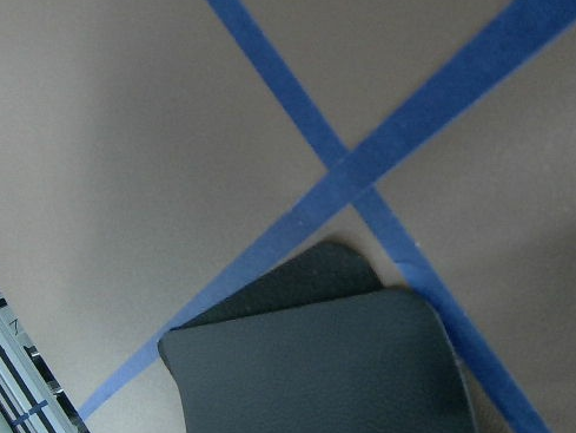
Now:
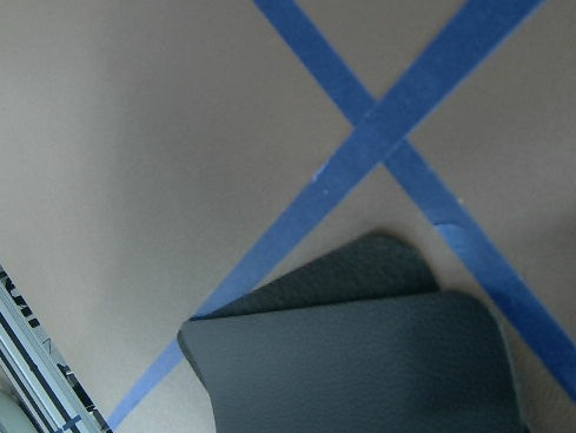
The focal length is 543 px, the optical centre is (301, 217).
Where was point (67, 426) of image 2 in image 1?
[33, 410]
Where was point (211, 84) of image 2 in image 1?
[198, 114]
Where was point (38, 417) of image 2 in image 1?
[3, 400]
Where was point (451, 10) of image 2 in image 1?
[415, 84]
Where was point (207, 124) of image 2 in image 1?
[193, 149]
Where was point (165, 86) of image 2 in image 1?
[154, 110]
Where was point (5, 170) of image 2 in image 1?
out of view
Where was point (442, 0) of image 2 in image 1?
[408, 75]
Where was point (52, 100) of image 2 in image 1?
[40, 107]
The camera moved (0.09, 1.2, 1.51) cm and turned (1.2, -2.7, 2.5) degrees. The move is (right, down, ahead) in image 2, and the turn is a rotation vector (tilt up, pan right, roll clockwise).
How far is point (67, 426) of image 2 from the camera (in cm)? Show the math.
Match in image 1: (33, 410)
Lens distortion: small
With the camera's turn undone = (33, 410) rotated by (-1.2, 2.7, -2.5) degrees = (71, 429)
Disparity in x = 71 - 67 = 4 px, too small to triangulate
Estimated depth ≈ 92.1 cm
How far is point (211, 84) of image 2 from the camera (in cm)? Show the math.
Match in image 1: (198, 114)
Lens distortion: small
With the camera's turn undone = (198, 114) rotated by (-1.2, 2.7, -2.5) degrees = (221, 130)
Disparity in y = 130 - 84 = 46 px
Pixels from centre = 130 - 217 = -87 px
Depth = (focal length · move down - pixels from centre · move ahead) / disparity = (543 · 1.2 - (-87) · 1.51) / 46 = (651.6 - (-131.37)) / 46 = 782.97 / 46 = 17.0 cm
